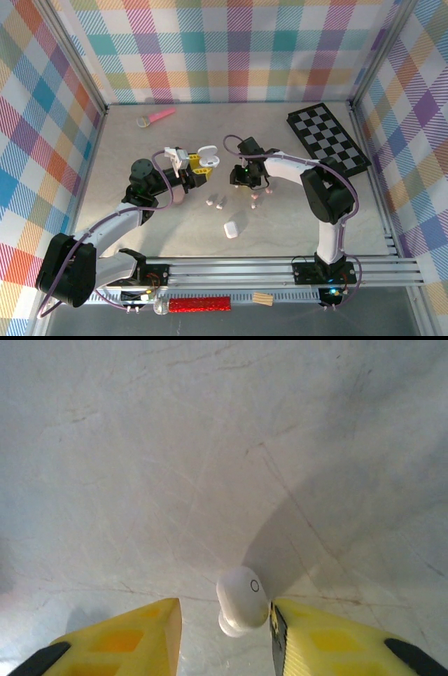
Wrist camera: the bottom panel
Give the two-axis move, ignoring depth, that centers the gripper on the small white earbud @ <243, 604>. Use centimeters. Format: JSON Use signs: + is left and down.
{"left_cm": -0.6, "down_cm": -0.6}
